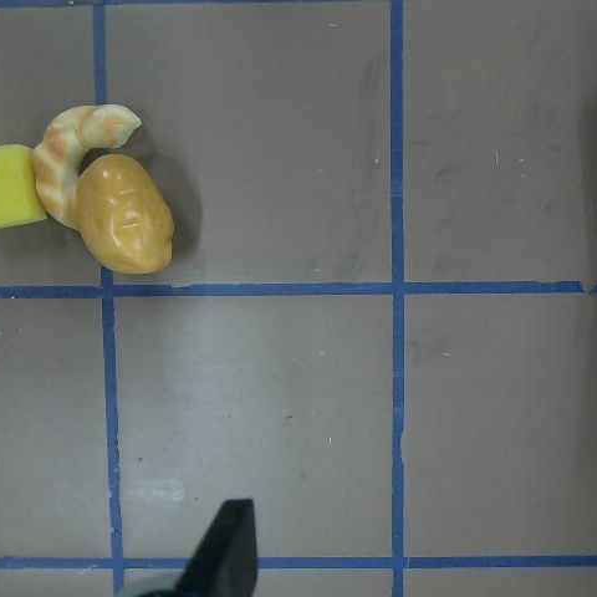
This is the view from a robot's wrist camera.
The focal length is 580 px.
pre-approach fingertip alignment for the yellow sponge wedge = Left 30.7 cm, then up 10.2 cm.
